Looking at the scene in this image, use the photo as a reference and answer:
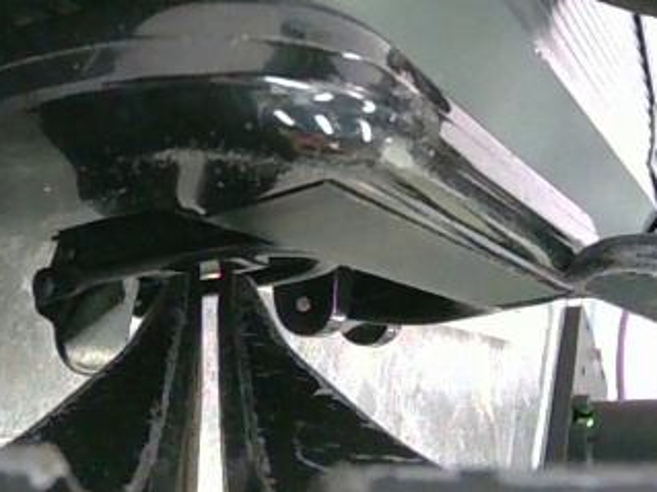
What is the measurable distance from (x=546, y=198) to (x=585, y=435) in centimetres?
39.0

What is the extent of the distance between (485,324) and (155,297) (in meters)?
0.32

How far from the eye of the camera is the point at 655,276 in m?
0.13

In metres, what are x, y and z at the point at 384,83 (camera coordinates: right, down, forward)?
(0.005, -0.014, 0.079)

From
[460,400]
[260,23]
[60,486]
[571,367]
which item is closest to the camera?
[60,486]

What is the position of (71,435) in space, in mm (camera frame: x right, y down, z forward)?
(-24, 17, 81)

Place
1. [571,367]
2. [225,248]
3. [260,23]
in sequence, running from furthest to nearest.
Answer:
[571,367] → [225,248] → [260,23]

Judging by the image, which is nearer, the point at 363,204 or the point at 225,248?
the point at 363,204

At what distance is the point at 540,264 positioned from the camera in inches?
5.44

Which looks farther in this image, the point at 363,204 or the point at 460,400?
the point at 460,400

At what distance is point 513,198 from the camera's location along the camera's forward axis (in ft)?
0.41

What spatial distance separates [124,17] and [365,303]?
0.11m

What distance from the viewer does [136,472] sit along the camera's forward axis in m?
0.07

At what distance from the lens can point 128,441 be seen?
80 mm

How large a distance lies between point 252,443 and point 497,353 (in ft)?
1.23

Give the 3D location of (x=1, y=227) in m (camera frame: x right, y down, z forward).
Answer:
(-0.037, -0.002, 0.098)

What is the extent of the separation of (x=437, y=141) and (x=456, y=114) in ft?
0.05

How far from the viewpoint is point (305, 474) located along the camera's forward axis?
73 millimetres

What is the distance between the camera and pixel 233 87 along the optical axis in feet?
0.24

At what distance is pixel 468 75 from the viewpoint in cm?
11.2

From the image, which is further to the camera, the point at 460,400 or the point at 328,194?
the point at 460,400

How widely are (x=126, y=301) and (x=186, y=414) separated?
5.9cm

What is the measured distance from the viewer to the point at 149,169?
81 mm
